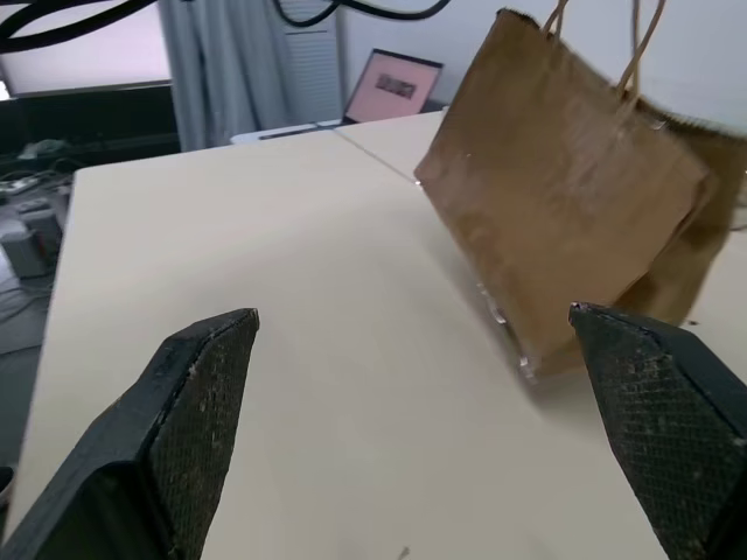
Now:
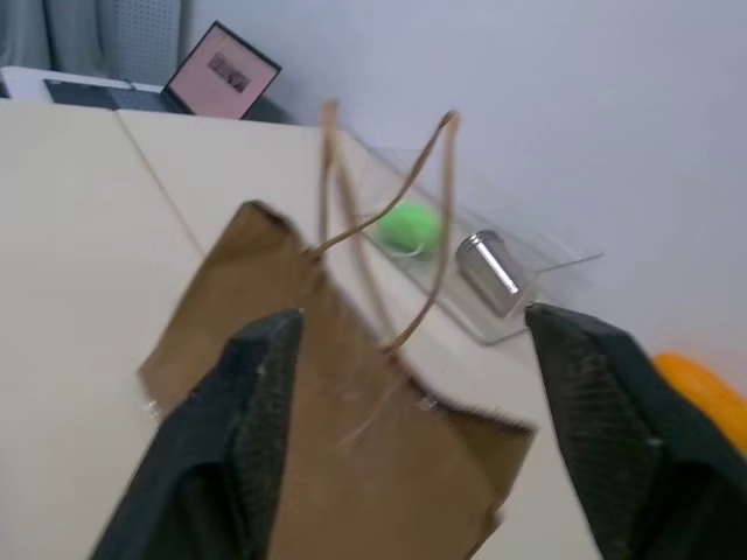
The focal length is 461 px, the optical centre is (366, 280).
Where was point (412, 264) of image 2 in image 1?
hidden
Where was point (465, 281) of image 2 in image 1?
hidden
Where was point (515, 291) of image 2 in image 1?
out of view
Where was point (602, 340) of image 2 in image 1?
on the gripper
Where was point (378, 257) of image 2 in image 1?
hidden
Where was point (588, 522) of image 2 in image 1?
on the gripper
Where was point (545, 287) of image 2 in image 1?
out of view
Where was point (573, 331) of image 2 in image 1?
on the gripper
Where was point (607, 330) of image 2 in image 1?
on the gripper
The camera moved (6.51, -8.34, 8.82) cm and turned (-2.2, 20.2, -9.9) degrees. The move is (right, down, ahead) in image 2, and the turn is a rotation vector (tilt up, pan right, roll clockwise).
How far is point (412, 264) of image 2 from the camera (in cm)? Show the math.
Match in image 1: hidden, so can't triangulate
Estimated depth ≈ 51.7 cm
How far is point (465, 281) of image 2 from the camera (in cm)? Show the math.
Match in image 1: hidden, so can't triangulate
Estimated depth ≈ 52.5 cm
